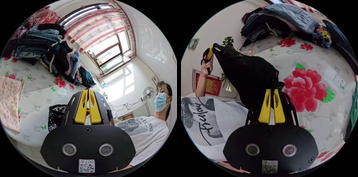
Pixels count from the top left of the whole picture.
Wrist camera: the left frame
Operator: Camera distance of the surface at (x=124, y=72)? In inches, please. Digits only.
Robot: 90.2
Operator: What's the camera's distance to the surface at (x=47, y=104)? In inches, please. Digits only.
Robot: 14.1
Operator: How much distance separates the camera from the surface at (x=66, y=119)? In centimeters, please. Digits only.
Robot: 6.1
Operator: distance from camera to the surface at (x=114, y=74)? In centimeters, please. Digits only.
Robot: 258.4
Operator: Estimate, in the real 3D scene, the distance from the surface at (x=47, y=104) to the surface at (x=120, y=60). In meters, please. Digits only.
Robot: 3.507
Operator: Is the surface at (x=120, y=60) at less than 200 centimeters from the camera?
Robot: Nope.
